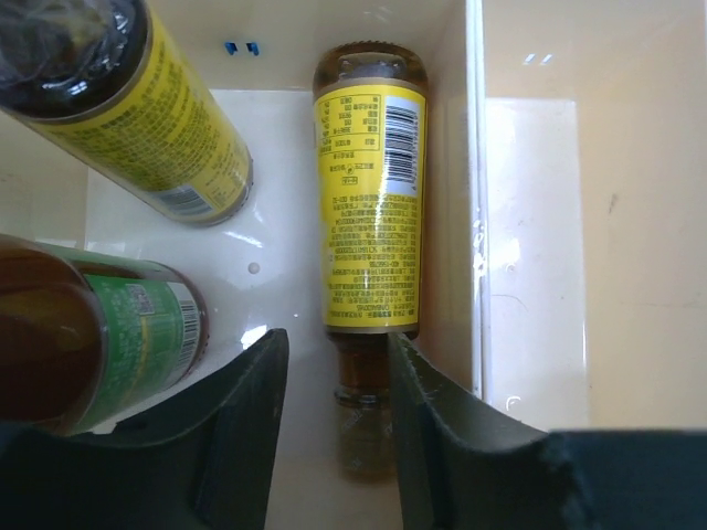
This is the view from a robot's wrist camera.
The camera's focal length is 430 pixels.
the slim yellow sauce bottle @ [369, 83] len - 15 cm
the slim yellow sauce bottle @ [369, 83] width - 4 cm
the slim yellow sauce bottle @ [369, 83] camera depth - 14 cm
